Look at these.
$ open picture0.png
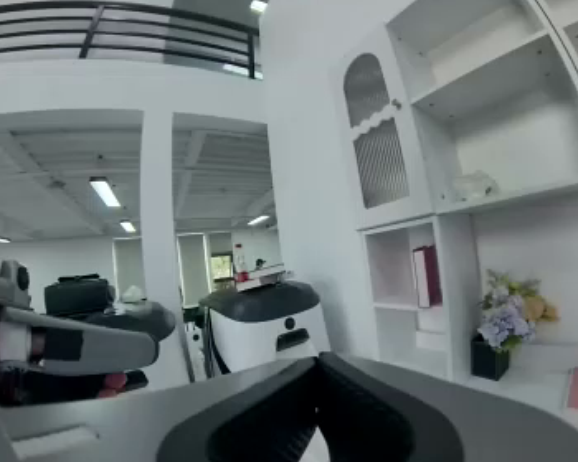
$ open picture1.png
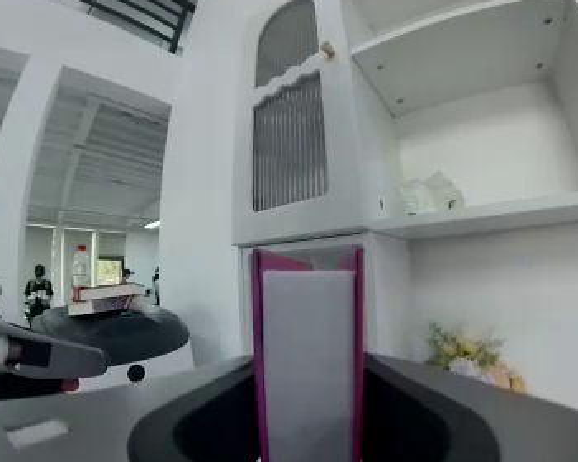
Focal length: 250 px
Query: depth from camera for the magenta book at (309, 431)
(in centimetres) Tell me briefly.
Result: 8 cm from the camera.
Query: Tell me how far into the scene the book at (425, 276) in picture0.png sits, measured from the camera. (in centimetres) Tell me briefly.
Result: 59 cm, roughly.
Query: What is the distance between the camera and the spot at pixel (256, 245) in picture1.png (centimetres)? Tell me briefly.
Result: About 49 cm from the camera.
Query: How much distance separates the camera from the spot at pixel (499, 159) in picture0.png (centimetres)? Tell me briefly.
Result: That's 58 cm.
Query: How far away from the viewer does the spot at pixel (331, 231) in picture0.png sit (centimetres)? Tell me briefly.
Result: That's 132 cm.
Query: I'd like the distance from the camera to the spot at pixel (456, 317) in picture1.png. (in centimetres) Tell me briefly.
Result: Roughly 43 cm from the viewpoint.
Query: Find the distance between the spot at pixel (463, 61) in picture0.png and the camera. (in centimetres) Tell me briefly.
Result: 63 cm.
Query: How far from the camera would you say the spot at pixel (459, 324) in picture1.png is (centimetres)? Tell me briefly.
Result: 42 cm, roughly.
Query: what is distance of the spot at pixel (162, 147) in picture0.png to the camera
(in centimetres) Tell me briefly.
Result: Depth: 160 cm.
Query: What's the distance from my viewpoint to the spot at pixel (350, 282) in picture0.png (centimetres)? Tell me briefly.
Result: Its depth is about 120 cm.
